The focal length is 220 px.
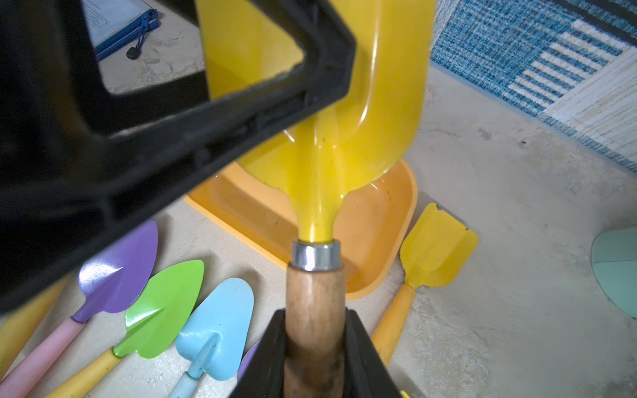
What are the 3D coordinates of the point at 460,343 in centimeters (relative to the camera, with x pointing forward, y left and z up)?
(26.1, -17.0, -16.0)

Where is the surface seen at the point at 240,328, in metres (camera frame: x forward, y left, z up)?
(0.243, 0.080, -0.133)

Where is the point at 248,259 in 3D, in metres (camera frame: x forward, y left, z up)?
(0.277, 0.082, -0.072)

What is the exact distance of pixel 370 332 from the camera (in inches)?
10.21

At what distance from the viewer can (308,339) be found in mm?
75

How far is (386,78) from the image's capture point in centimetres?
7.9

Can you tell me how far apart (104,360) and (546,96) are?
689 mm

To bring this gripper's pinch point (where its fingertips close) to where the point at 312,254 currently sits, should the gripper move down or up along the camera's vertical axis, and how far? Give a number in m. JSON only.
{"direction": "up", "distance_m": 0.032}

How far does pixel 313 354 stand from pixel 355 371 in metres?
0.016

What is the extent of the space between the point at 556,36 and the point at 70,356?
2.333ft

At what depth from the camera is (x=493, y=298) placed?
0.919ft

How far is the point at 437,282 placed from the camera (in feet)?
0.897

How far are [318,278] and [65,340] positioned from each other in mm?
319

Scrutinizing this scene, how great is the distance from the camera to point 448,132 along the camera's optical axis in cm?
35.7

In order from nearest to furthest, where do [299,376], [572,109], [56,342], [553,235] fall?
[299,376] < [56,342] < [553,235] < [572,109]

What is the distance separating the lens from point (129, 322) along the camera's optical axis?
24.7cm

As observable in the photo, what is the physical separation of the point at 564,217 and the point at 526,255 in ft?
0.297

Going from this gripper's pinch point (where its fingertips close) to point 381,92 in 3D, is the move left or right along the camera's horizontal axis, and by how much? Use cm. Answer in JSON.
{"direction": "right", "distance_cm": 2.4}

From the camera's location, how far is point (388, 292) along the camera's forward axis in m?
0.275

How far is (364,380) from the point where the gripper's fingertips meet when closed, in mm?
37

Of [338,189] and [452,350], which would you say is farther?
[452,350]

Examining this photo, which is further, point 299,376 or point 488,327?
point 488,327

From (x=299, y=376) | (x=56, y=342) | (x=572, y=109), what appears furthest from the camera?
(x=572, y=109)

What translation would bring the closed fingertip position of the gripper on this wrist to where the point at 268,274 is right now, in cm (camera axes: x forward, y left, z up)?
(17.7, 5.7, -3.7)

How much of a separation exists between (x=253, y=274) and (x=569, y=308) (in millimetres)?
398

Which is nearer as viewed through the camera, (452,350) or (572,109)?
(452,350)

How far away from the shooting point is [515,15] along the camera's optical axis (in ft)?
1.070
